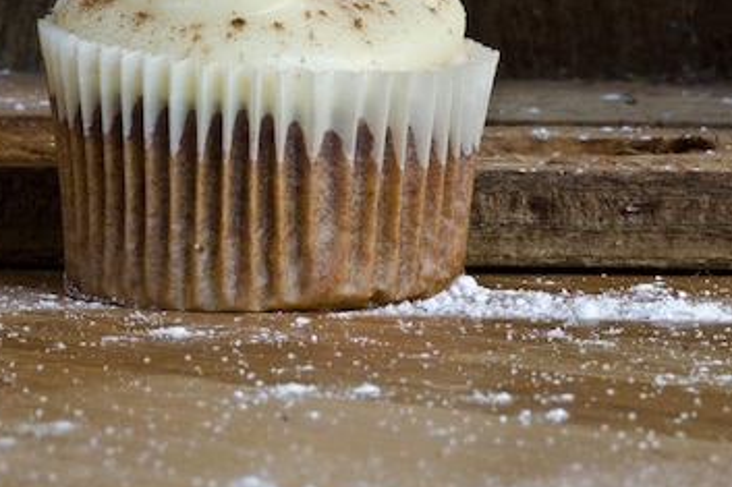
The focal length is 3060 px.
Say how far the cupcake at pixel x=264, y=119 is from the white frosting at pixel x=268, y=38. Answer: A straight line from the cupcake at pixel x=264, y=119 to the white frosting at pixel x=268, y=38 would be 1.2 cm long.
